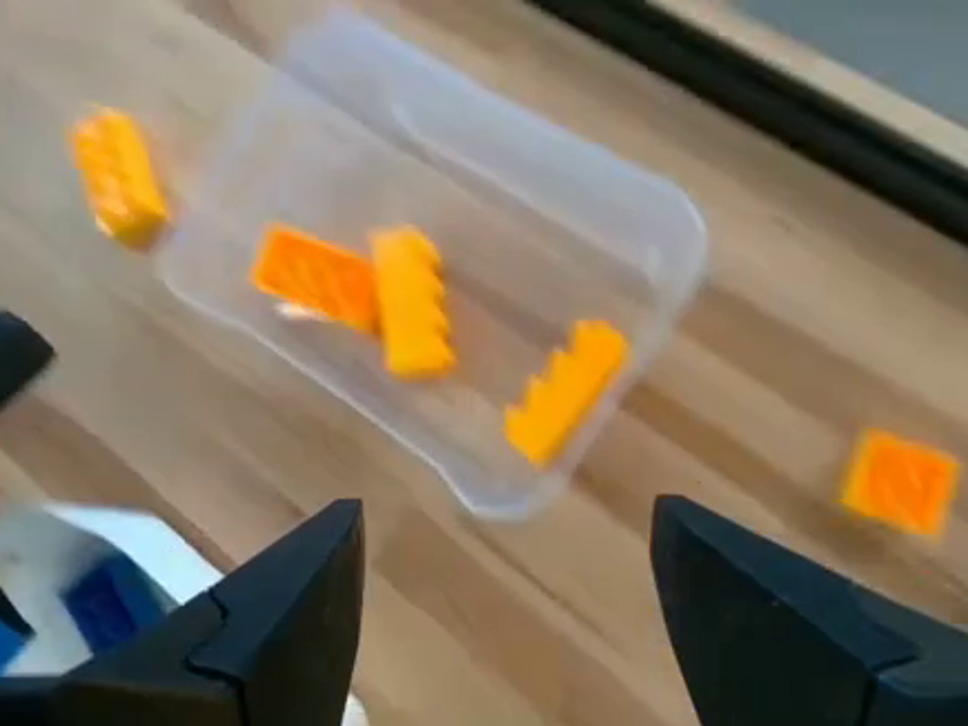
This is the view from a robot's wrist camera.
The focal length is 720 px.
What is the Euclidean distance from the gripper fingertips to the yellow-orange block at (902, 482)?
24.8 centimeters from the fingertips.
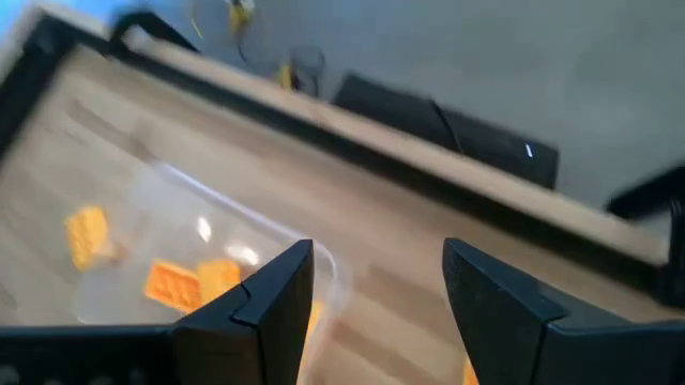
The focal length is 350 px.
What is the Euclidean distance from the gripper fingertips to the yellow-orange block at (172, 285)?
27.9 centimeters from the fingertips.
